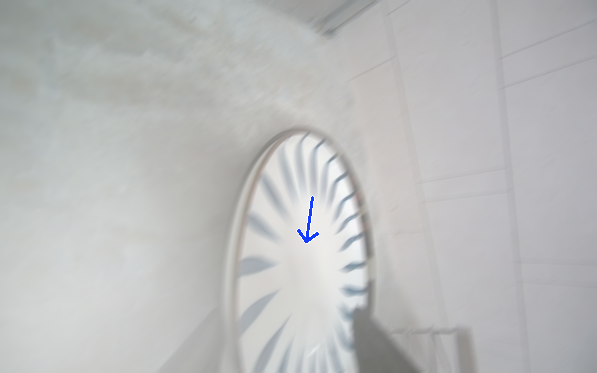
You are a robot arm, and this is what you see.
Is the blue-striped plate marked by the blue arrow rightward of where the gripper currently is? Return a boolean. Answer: true
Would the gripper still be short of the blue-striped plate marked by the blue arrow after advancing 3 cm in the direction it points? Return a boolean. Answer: true
